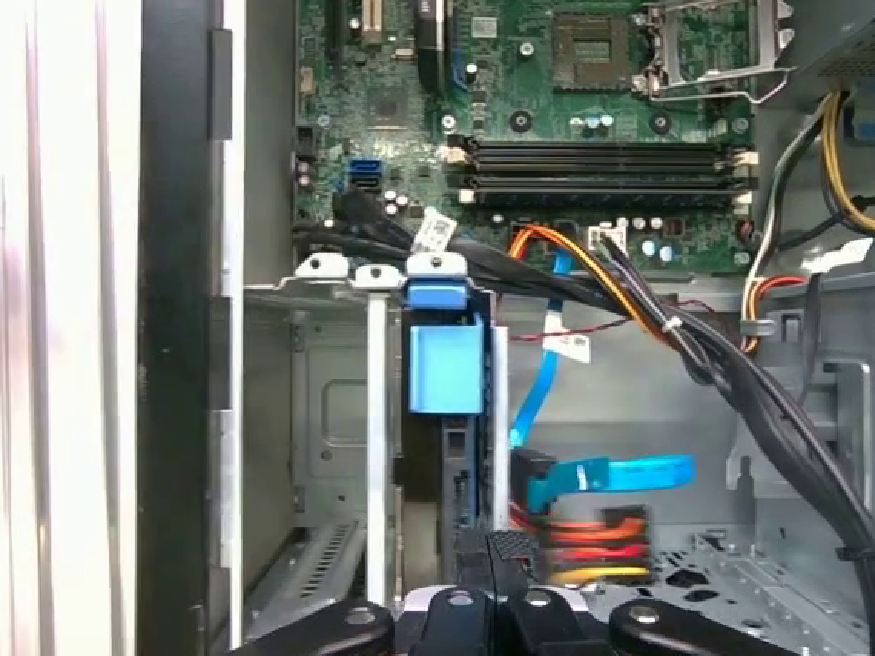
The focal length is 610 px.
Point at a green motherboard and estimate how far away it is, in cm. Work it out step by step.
Position in the image: (547, 53)
Opposite edges: (299, 102), (750, 113)
Size in pixels = sqrt((750 - 299)^2 + (113 - 102)^2) = 451 px
Physical size: about 24.2 cm
Depth = focal length * physical size / size in pixels = 610 * 24.2 / 451 = 32.7 cm
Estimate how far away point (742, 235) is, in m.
0.32
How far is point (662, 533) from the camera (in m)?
0.34
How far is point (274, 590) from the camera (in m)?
0.23
